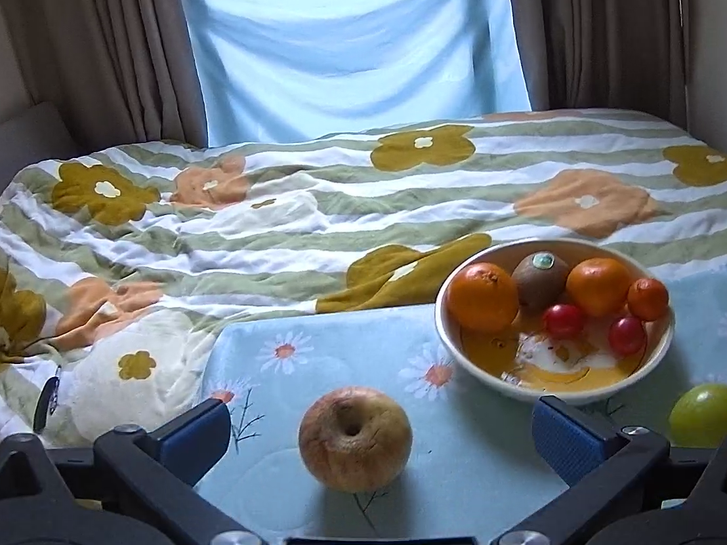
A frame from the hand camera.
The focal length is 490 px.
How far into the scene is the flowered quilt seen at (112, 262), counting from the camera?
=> 100.7 centimeters
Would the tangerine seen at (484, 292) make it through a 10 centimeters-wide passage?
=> yes
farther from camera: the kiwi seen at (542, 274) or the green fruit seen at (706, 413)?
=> the kiwi
